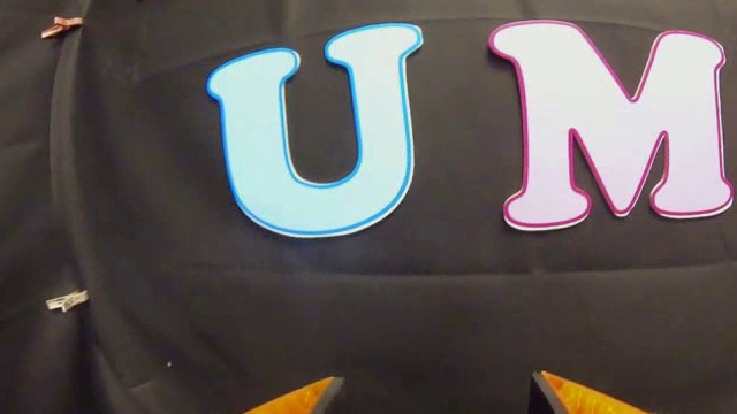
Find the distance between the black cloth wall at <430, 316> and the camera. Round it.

0.47 m.

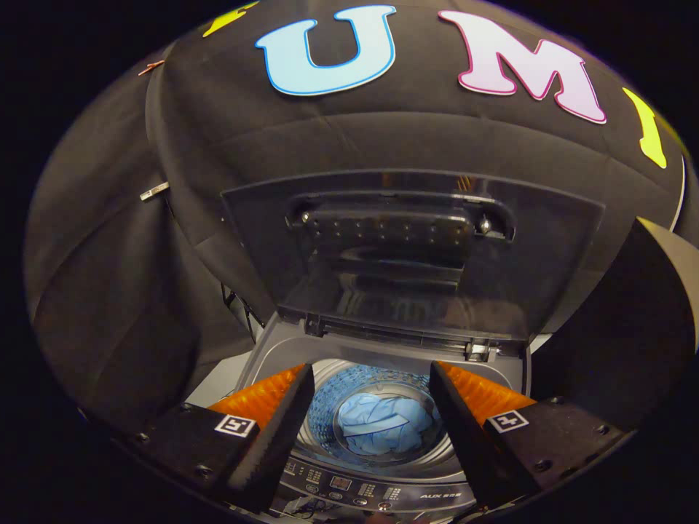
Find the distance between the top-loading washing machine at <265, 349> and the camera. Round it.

0.30 m.

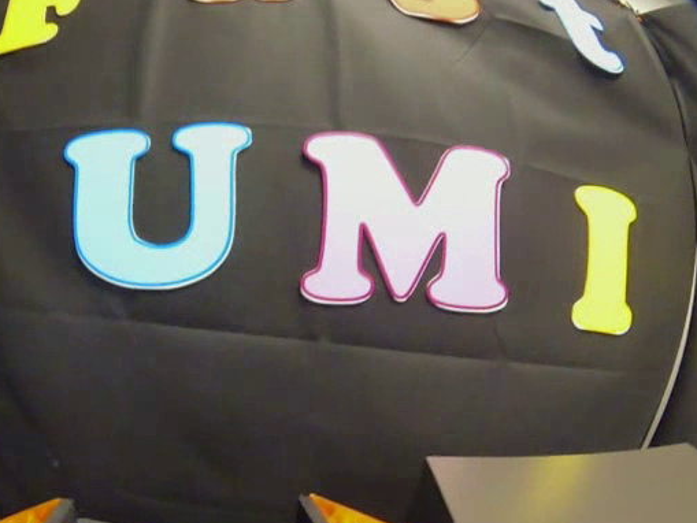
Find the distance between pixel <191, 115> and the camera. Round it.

0.69 m.

